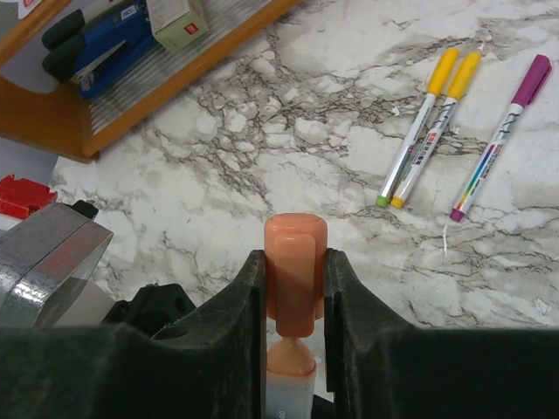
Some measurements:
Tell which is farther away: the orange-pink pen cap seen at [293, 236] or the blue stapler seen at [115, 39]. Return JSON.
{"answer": "blue stapler"}

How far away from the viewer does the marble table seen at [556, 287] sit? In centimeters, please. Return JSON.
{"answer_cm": 24}

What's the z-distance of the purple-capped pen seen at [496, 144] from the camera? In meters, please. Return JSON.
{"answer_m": 0.27}

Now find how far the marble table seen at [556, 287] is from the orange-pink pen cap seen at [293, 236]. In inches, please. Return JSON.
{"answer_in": 9}

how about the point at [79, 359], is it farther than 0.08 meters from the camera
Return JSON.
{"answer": false}

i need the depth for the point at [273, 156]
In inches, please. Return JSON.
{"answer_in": 15}

